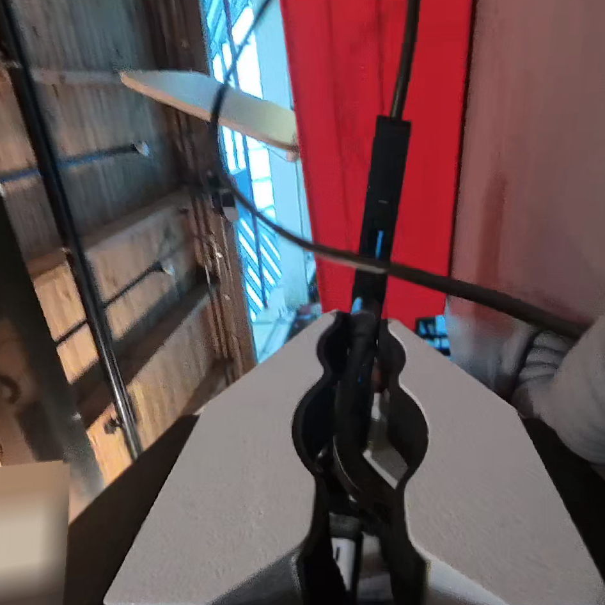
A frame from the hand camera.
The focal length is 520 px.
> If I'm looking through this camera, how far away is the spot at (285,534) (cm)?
7.1 cm
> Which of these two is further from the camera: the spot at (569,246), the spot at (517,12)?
the spot at (517,12)
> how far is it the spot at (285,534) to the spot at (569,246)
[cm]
10.4 cm
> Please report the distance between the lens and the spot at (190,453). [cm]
8.8 cm
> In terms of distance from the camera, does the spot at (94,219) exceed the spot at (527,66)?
yep
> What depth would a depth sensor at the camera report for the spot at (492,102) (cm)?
24.1 cm
